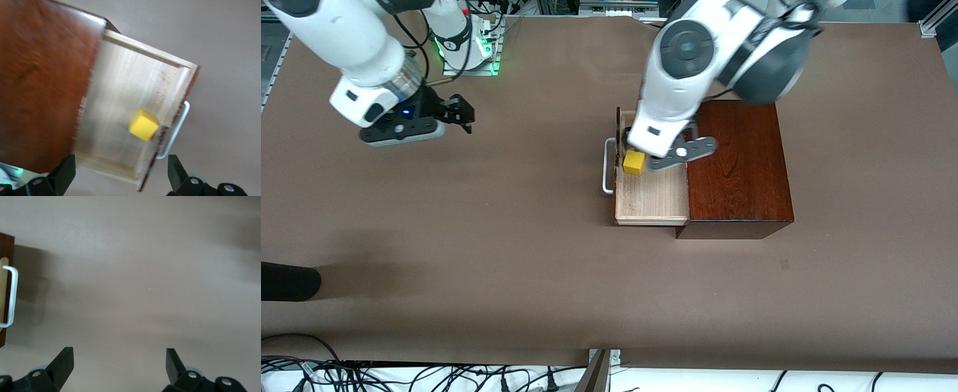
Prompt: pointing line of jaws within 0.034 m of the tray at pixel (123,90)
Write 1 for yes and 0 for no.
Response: 0

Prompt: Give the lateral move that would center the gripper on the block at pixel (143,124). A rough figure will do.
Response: right by 0.04 m

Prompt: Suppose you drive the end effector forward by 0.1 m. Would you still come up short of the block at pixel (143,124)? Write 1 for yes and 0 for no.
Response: 1

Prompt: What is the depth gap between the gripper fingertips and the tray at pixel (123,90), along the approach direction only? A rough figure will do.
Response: 0.22 m

